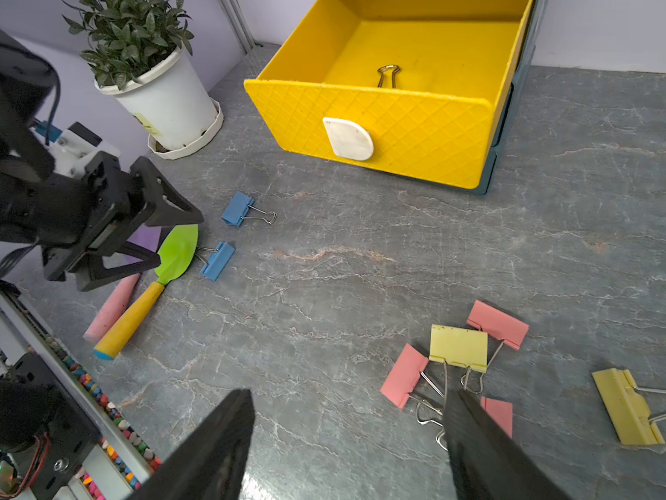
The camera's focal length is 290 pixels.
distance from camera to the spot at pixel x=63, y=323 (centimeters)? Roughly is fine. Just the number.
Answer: 45
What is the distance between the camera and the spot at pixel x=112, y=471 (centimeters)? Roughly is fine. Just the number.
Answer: 33
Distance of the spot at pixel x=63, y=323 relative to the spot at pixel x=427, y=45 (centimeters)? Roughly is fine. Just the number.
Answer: 60
